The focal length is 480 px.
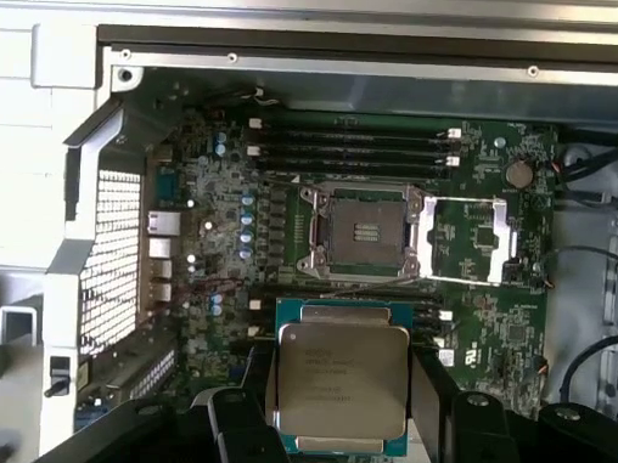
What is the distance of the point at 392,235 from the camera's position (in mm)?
370

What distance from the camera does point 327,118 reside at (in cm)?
36.8

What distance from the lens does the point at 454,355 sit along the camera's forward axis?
38.0 cm

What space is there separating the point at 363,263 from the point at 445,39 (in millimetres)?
192

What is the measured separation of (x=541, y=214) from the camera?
14.62 inches

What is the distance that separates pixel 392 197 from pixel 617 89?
169mm

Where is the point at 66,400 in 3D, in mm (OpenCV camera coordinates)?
(-119, 83, 235)

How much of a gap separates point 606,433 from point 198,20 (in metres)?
0.388

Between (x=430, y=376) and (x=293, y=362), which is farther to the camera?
(x=293, y=362)

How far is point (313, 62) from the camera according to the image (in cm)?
22.0

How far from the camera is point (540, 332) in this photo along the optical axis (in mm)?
378

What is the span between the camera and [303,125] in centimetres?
36.8

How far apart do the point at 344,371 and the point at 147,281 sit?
9.26 inches

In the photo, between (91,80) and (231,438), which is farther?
(91,80)

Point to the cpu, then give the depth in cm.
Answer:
(343,388), 16.0 cm

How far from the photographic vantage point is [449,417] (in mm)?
111

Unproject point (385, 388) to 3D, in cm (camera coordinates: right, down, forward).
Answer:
(2.5, 5.2, 16.0)

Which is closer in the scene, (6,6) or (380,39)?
(380,39)
